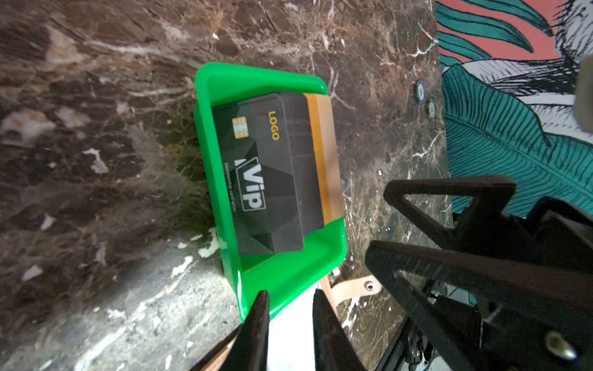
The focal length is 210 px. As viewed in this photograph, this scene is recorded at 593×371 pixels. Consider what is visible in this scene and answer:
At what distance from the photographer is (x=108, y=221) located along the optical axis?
105 mm

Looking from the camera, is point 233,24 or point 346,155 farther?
point 346,155

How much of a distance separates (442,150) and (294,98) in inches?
18.64

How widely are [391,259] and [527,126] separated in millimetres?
583

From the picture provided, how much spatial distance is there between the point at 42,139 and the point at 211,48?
9.9 centimetres

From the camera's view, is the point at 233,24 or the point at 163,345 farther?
the point at 233,24

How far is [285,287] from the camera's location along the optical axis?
140 millimetres

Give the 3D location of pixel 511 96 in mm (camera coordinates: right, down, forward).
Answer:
(455, -176, 461)

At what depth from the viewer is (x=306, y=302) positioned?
0.624 feet

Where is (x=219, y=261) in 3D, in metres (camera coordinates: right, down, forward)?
(-0.053, 0.048, 0.143)

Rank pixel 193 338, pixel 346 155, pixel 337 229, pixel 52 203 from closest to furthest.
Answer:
pixel 52 203
pixel 193 338
pixel 337 229
pixel 346 155

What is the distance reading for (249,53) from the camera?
15.6 centimetres

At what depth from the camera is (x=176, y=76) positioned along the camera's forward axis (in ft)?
0.406

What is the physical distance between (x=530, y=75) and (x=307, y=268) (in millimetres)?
597

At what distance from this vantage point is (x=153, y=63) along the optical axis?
11.5 centimetres

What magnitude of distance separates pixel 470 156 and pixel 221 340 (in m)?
0.646

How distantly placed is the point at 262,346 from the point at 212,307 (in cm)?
8.6

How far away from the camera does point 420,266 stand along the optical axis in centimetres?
9.5

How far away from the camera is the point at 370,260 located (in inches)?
4.32

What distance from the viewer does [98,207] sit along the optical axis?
0.335 feet

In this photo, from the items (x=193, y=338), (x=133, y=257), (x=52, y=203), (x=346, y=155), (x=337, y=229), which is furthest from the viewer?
(x=346, y=155)

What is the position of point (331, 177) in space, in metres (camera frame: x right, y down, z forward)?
(0.025, -0.006, 0.155)
